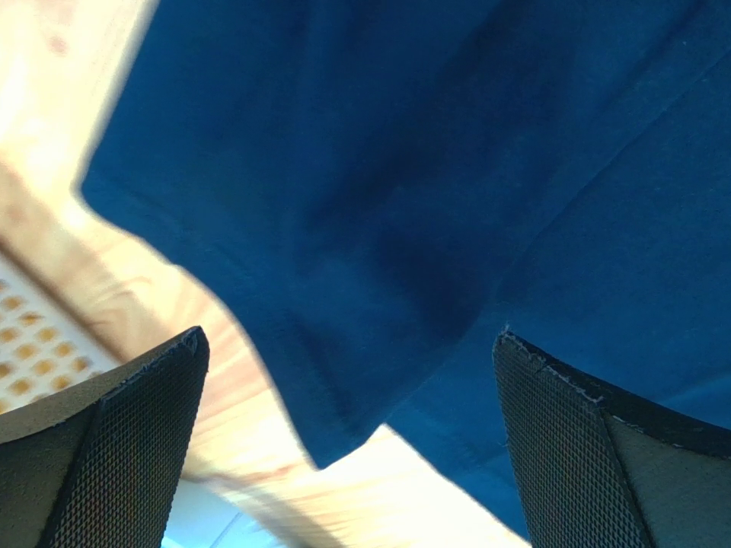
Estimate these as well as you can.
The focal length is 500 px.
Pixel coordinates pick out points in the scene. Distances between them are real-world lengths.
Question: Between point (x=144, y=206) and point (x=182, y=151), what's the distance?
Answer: approx 3.6 cm

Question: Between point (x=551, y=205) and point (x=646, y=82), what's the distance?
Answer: approx 3.7 cm

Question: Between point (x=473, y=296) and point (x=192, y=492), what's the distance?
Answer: approx 23.9 cm

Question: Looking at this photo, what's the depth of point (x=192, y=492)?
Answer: Roughly 30.6 cm.

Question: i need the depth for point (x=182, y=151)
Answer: Depth: 17.1 cm.

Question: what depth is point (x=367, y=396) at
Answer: I'd say 19.9 cm.

